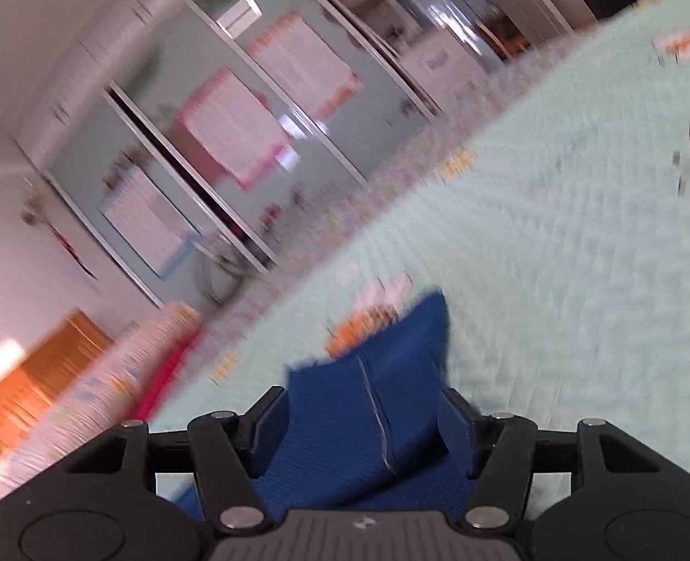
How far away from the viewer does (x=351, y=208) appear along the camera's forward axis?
3.865ft

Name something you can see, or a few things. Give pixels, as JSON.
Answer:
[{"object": "blue sweater", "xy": [382, 380]}]

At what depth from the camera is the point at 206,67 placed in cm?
211.3

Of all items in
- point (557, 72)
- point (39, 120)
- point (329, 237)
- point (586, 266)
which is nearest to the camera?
point (586, 266)

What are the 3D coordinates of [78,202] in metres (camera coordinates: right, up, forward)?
(-1.775, 0.531, 2.338)

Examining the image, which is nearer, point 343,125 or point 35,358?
point 35,358

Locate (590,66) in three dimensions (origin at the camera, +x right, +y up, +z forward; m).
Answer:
(0.405, 0.367, 0.545)

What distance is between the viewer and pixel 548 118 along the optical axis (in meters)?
0.500

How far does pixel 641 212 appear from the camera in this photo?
0.707 ft

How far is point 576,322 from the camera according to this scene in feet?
0.654

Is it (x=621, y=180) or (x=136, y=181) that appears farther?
(x=136, y=181)

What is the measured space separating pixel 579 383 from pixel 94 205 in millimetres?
2844

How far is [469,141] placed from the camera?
749 millimetres

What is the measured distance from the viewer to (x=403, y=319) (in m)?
0.338

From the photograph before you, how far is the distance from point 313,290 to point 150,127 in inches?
82.01

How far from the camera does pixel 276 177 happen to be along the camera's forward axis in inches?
91.44

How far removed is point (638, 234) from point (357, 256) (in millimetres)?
503

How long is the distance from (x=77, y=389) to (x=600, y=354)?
4.287 feet
